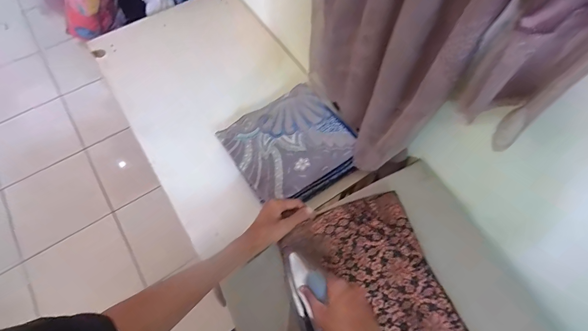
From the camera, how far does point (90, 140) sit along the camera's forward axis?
1.714 meters

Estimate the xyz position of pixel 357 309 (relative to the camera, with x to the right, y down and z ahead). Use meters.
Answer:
(0.083, 0.188, 0.407)

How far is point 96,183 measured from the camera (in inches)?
63.54

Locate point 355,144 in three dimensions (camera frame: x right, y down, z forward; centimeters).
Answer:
(15.1, -5.3, 76.9)

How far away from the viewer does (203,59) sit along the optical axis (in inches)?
41.55

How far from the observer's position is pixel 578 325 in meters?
0.657

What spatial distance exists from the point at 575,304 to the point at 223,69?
1117 millimetres

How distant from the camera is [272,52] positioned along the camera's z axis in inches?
41.40

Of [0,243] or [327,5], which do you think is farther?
[0,243]

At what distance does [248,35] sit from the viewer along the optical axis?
1087 mm

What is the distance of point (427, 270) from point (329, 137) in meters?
0.382

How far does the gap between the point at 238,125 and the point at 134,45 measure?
52.5 cm

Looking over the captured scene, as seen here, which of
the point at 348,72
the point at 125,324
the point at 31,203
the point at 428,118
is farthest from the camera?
the point at 31,203

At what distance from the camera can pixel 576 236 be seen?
72.4cm

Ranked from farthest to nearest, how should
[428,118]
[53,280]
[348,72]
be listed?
[53,280], [348,72], [428,118]

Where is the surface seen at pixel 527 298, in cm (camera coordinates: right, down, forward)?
(57.5, 32.8, 76.3)

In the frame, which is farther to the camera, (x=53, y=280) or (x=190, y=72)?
(x=53, y=280)

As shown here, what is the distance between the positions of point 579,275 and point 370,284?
52.9cm

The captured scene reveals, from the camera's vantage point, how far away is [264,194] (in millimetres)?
714

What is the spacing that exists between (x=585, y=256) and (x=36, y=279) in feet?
6.601

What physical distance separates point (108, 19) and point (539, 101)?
89.12 inches

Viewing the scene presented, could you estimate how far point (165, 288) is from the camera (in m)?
0.431

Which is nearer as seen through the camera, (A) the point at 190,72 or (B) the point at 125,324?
(B) the point at 125,324
